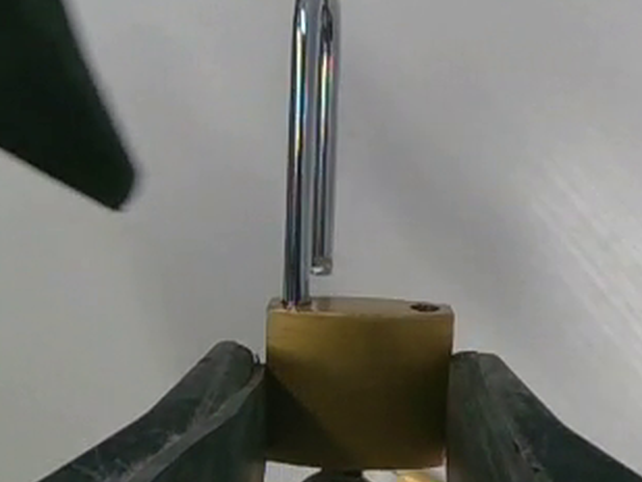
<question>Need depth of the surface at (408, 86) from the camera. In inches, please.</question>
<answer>16.9 inches.</answer>
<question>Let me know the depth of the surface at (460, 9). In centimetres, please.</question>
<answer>Estimated at 42.6 centimetres.</answer>
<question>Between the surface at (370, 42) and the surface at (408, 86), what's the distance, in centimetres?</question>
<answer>roughly 3.2 centimetres</answer>
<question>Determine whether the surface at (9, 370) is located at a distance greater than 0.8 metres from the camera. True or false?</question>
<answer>False.</answer>
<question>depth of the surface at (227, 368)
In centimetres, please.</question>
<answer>Approximately 12.7 centimetres.</answer>
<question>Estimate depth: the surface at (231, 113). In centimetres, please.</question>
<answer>It's 46.8 centimetres away.</answer>
